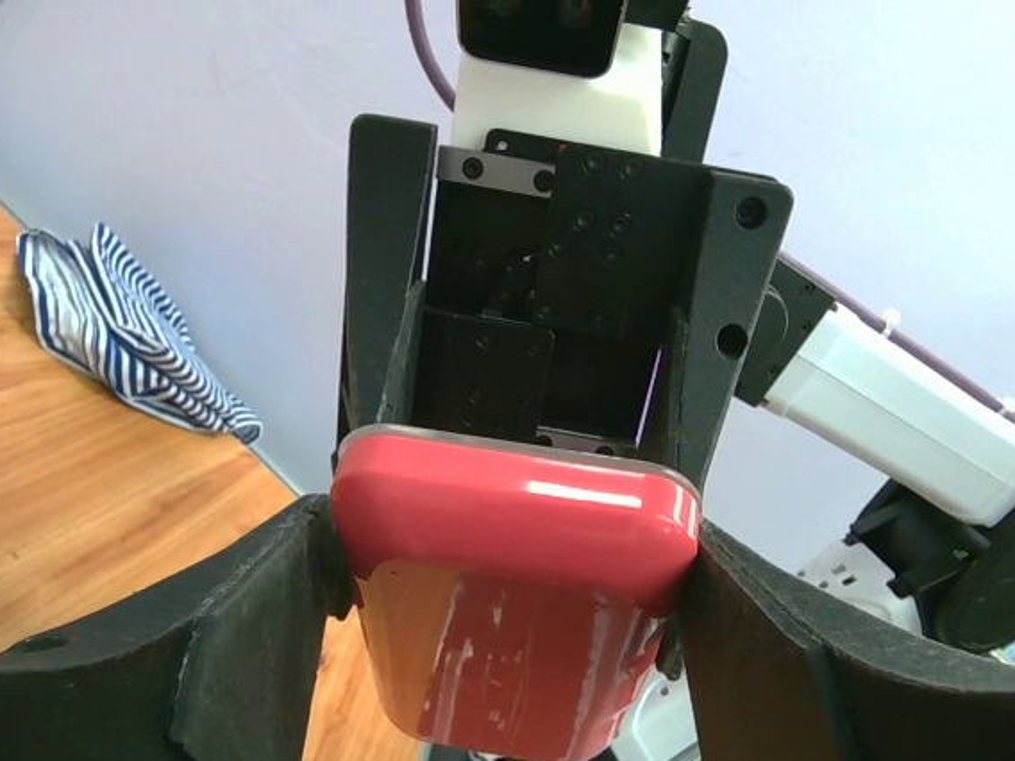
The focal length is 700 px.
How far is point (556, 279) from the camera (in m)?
0.18
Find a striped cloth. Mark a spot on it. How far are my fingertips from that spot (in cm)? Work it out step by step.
Where the fingertips would meet: pixel (509, 522), depth ≈ 14.9 cm
Striped cloth: pixel (106, 320), depth ≈ 53.3 cm
Forward = object depth - fingertip depth = 53.3 - 14.9 = 38.4 cm
Right of the fingertips ≈ -31.3 cm
Down from the fingertips ≈ -10.7 cm
Total distance = sqrt(forward^2 + right^2 + down^2) = sqrt(38.4^2 + (-31.3)^2 + (-10.7)^2) = 50.7 cm
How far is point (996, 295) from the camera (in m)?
0.66
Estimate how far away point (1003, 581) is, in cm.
37.6
